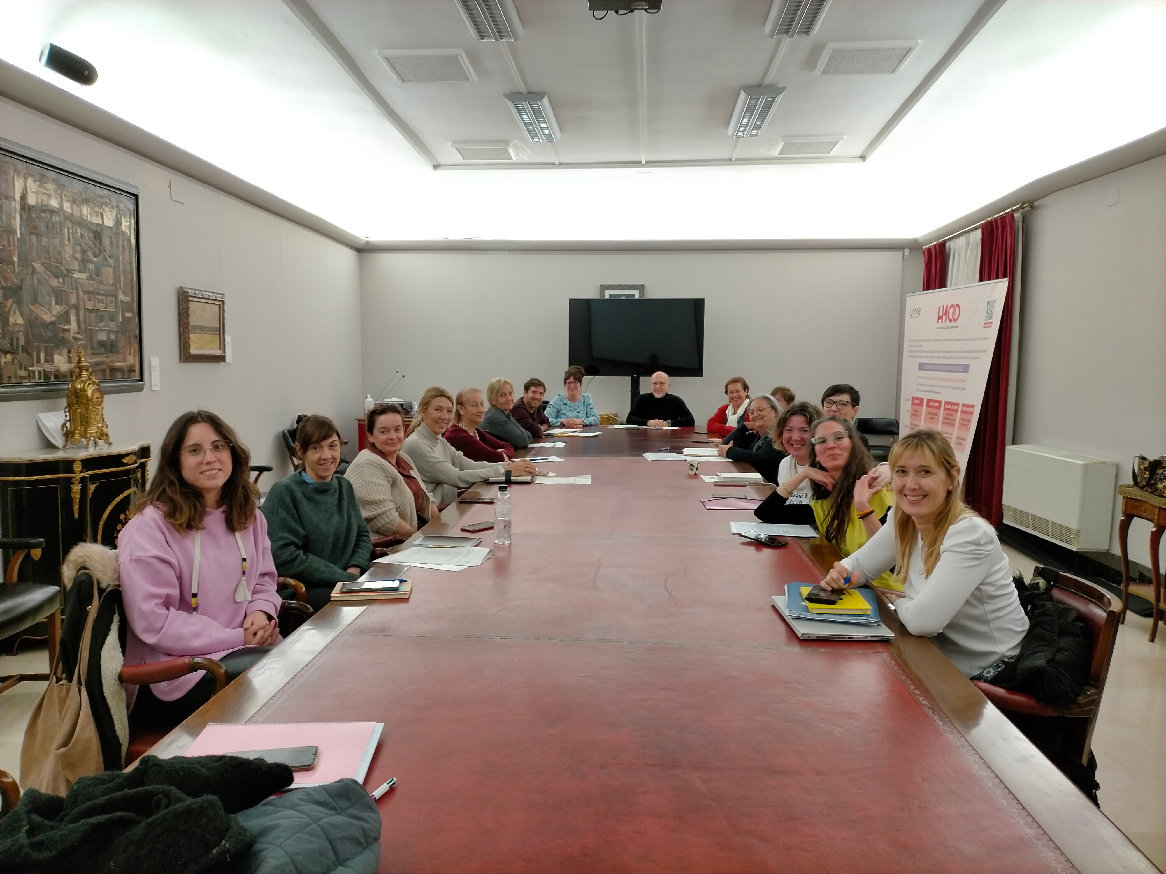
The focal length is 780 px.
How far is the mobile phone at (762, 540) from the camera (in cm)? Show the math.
Opposite edges: (739, 533), (786, 545)
Real size parallel to the image plane ≈ 17.2 cm
Size in pixels = √((786 − 739)² + (545 − 533)²) = 49 px
Depth = focal length × real size ÷ size in pixels = 780 × 17.2 ÷ 49 = 273.8 cm
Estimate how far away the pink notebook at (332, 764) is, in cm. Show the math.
Opposite edges: (184, 753), (375, 749)
Real size parallel to the image plane ≈ 32.2 cm
Size in pixels = √((375 − 184)² + (753 − 749)²) = 191 px
Depth = focal length × real size ÷ size in pixels = 780 × 32.2 ÷ 191 = 131.5 cm
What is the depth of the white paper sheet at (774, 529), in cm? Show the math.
Opposite edges: (730, 527), (816, 531)
Real size parallel to the image plane ≈ 32.8 cm
Size in pixels = √((816 − 730)² + (531 − 527)²) = 86 px
Depth = focal length × real size ÷ size in pixels = 780 × 32.8 ÷ 86 = 297.5 cm
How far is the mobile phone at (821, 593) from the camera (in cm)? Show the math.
Opposite edges: (808, 591), (840, 599)
Real size parallel to the image plane ≈ 8.2 cm
Size in pixels = √((840 − 808)² + (599 − 591)²) = 33 px
Depth = focal length × real size ÷ size in pixels = 780 × 8.2 ÷ 33 = 193.8 cm
